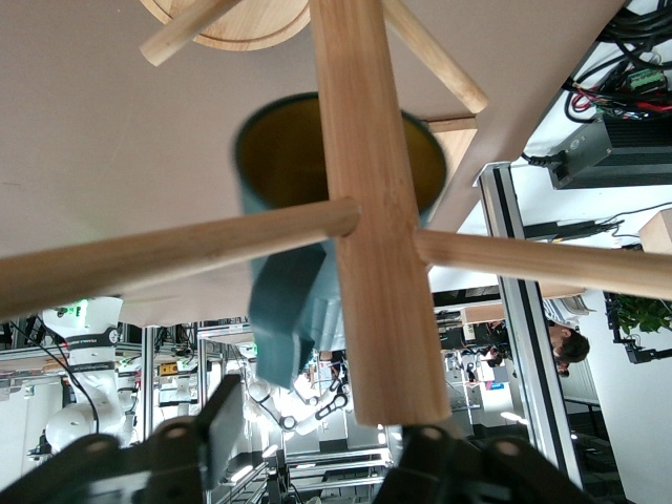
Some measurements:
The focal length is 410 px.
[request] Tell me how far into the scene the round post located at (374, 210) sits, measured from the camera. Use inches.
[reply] About 4.2 inches.
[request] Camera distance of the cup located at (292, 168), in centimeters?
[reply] Estimated at 14.5 centimeters.
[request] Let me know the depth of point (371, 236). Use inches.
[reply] Approximately 4.1 inches.
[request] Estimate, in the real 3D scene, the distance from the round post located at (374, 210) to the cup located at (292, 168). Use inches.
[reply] My estimate is 2.0 inches.
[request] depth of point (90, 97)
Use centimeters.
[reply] That's 38.8 centimeters.
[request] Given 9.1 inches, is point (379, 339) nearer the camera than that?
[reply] yes
